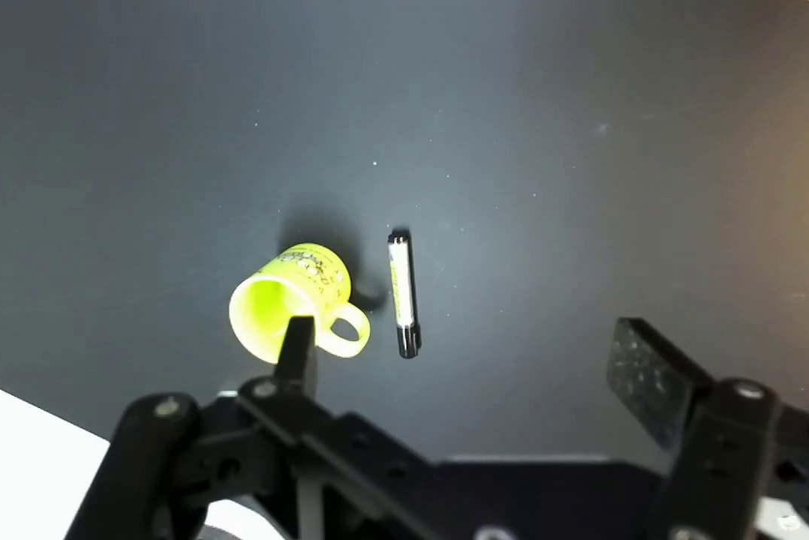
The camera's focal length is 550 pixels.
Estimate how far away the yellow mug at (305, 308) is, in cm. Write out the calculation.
Real size ≈ 11.7 cm
Edges: (238, 337), (351, 289)
Apparent size = √((351 − 238)² + (337 − 289)²) = 123 px
Depth = focal length × real size / apparent size = 550 × 11.7 / 123 = 52.3 cm
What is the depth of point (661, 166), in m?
0.441
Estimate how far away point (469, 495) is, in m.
0.078
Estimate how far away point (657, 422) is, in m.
0.136
